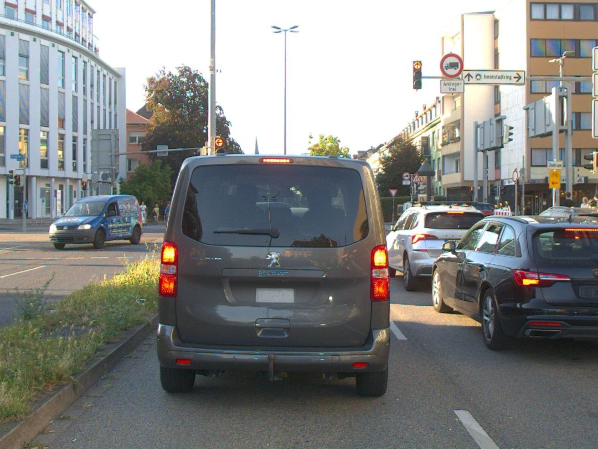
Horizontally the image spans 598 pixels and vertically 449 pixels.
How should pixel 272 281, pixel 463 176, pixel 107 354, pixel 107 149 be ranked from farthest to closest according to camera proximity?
pixel 463 176 > pixel 107 149 > pixel 107 354 > pixel 272 281

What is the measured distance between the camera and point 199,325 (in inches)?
217

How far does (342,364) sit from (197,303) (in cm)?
117

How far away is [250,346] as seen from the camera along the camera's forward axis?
5.51 m

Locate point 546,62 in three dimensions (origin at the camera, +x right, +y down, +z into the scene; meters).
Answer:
(20.07, -12.50, 59.27)

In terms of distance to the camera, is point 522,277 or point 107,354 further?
point 522,277

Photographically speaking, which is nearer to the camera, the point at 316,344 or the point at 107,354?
the point at 316,344

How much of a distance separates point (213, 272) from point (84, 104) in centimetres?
7054

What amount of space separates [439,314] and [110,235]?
1806 cm

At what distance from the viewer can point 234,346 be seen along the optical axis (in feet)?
18.0

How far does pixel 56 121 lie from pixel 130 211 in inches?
1667

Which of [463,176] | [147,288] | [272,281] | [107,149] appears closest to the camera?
[272,281]

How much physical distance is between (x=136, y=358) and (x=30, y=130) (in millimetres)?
60742

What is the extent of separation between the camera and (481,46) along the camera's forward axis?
218 feet

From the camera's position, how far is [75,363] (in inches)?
249

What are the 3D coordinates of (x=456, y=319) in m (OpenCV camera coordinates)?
(2.18, 1.24, 10.18)

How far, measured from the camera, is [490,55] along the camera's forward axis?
66.7m

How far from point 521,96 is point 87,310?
5604 cm

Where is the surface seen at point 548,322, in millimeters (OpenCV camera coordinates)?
(2469, 927, 7291)

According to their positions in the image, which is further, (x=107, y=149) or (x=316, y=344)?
(x=107, y=149)

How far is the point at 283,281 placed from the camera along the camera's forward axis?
5501mm

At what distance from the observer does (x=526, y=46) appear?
59.1m

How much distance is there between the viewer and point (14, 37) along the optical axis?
6187cm
